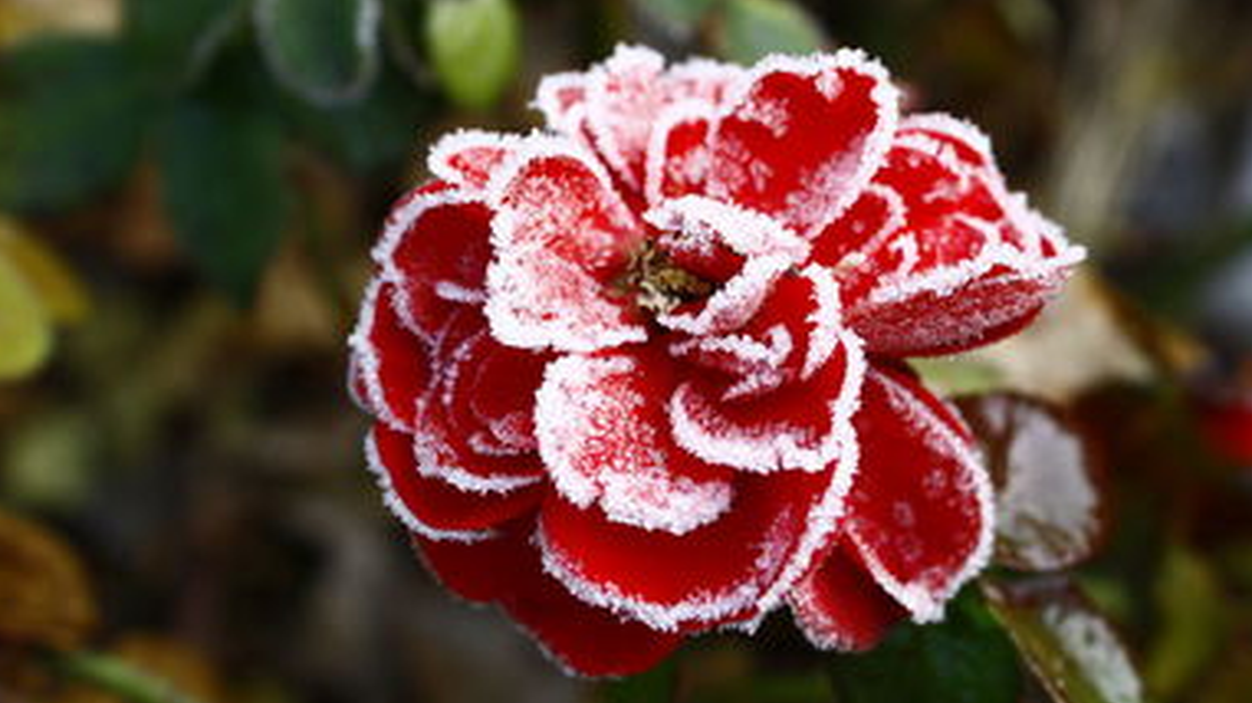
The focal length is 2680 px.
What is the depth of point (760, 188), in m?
0.22
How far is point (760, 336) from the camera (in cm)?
21.4
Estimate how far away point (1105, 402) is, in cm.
31.0
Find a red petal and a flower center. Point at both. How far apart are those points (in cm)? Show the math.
Red petal: at (698, 556), depth ≈ 21.3 cm
Flower center: at (662, 280), depth ≈ 22.0 cm
Difference in the image plane ≈ 2.2 cm
Depth difference = 22.0 - 21.3 = 0.7 cm
Straight-line distance = √(difference in the image plane² + depth difference²) = √(2.2² + 0.7²) = 2.3 cm
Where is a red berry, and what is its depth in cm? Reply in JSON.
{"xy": [1243, 412], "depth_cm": 30.5}
